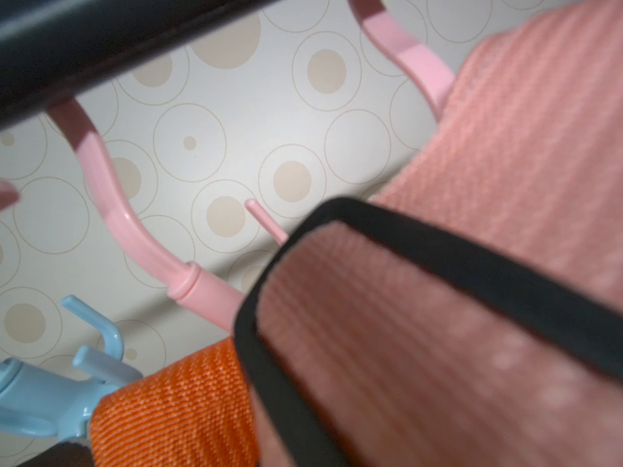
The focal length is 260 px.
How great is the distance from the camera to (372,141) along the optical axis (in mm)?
402

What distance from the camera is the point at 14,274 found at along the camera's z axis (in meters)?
0.361

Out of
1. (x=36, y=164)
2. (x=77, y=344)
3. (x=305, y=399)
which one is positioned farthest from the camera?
(x=77, y=344)

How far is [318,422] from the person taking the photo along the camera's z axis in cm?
6.1

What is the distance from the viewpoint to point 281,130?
384mm

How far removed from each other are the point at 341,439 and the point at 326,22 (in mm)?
456

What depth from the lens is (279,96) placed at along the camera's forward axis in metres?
0.379

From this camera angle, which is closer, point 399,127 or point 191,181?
point 191,181

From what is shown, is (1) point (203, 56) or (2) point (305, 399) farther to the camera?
(1) point (203, 56)

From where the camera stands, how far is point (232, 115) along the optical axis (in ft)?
1.227

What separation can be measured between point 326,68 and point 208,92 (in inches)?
6.87

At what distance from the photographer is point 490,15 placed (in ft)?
1.325

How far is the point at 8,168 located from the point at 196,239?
0.888ft

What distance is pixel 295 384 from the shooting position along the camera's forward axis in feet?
0.217

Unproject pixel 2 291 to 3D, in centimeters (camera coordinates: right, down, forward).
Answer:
(-45.0, 7.9, 36.1)

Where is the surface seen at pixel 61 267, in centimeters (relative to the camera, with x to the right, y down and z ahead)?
(-36.6, 4.7, 36.8)

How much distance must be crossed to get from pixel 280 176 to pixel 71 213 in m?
0.304
